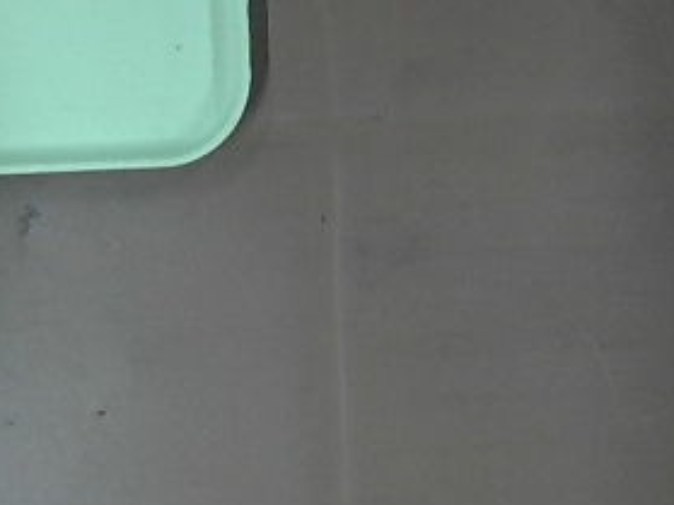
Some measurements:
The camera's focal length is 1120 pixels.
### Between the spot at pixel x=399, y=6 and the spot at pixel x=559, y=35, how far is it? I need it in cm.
6.3 cm

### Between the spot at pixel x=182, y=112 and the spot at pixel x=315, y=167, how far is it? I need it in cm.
5.6 cm

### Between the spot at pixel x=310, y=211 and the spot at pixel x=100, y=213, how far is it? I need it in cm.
8.3 cm

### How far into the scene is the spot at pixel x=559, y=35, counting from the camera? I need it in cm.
44.3 cm

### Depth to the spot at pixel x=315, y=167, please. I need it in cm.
44.2 cm

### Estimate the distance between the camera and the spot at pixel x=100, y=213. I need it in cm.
43.9 cm

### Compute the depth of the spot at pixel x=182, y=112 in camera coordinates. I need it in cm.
43.4 cm

